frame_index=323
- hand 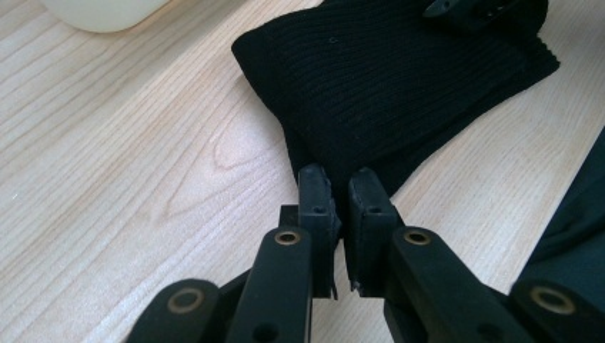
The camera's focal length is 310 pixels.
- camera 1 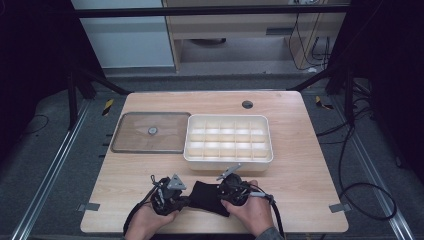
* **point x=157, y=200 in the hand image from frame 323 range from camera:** 5 inches
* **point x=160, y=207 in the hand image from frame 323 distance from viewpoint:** 5 inches
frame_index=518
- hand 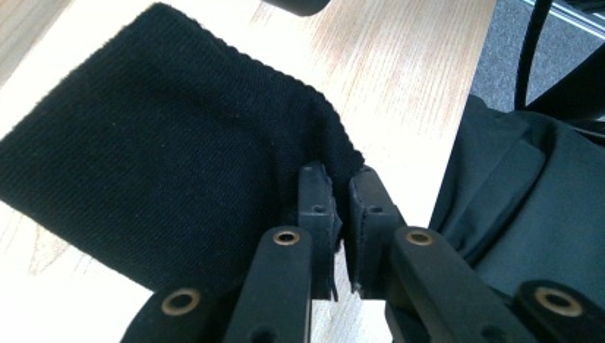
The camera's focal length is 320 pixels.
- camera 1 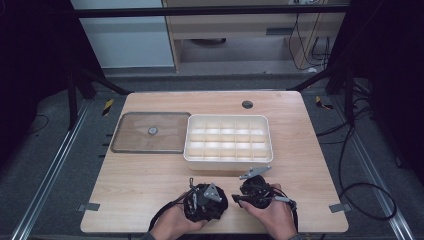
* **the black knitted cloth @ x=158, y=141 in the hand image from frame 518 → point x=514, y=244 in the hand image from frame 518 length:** 8 inches
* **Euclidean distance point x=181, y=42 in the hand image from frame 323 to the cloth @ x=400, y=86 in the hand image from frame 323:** 4 inches
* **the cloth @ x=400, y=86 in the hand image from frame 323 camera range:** 5 inches
